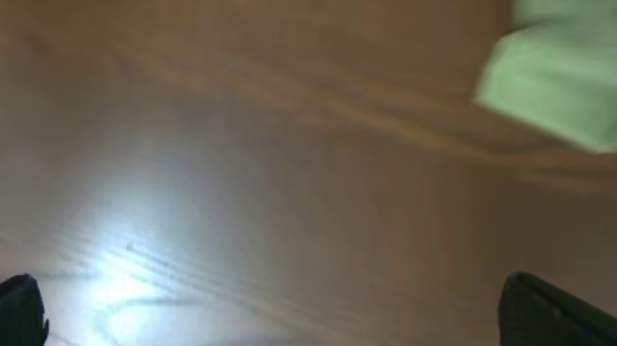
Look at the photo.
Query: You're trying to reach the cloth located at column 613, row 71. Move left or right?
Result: Right.
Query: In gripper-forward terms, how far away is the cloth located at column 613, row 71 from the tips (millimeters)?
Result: 258 millimeters.
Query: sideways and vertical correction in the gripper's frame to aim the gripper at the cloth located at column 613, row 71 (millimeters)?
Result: Right 249 millimeters / down 28 millimeters.
